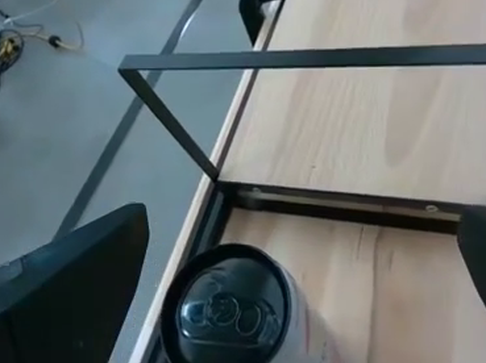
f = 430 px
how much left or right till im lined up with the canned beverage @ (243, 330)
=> For the fingers to line up with the canned beverage @ (243, 330), the hand should shift 0.7 inches left.
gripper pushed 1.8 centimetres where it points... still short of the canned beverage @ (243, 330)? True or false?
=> True.
